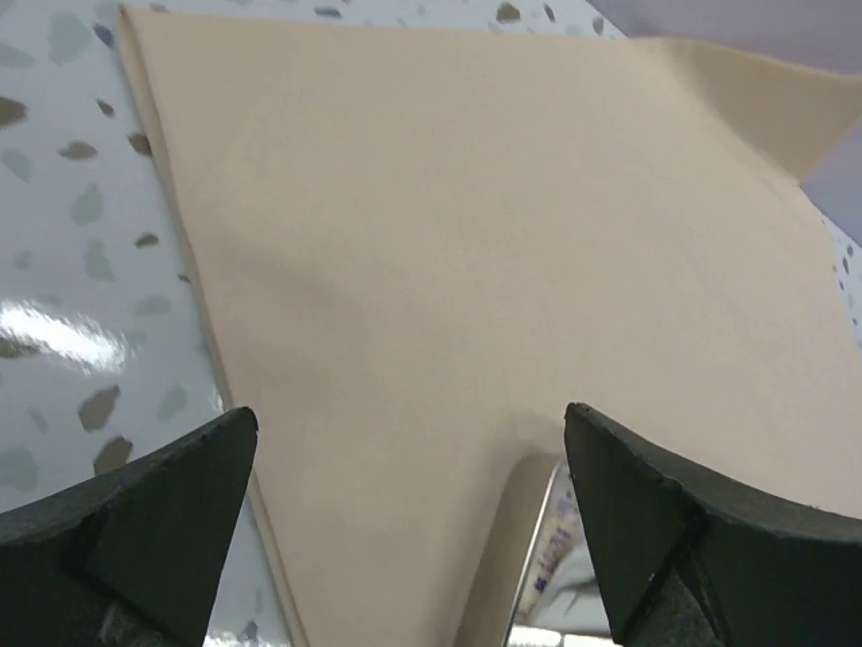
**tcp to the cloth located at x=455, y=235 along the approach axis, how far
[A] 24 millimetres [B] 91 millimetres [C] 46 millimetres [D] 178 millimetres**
D

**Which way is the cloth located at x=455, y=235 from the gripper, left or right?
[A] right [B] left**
A

